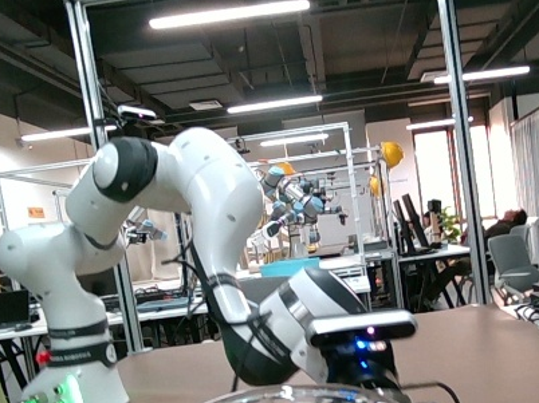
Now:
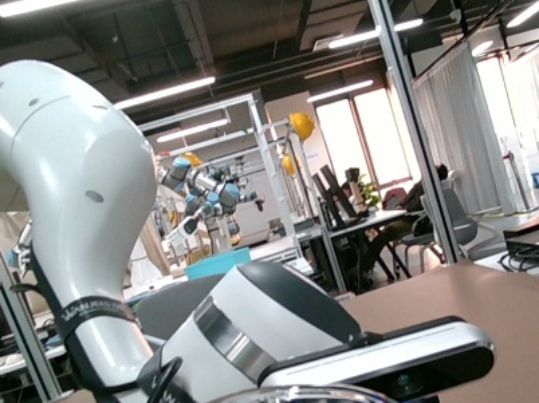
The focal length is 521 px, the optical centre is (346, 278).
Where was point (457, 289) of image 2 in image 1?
[478, 326]
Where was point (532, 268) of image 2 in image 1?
out of view
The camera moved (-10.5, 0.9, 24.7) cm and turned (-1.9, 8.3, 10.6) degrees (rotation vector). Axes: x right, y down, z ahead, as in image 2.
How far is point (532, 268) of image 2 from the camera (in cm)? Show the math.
Match in image 1: out of view, so can't triangulate
Depth by eye ≈ 120.6 cm
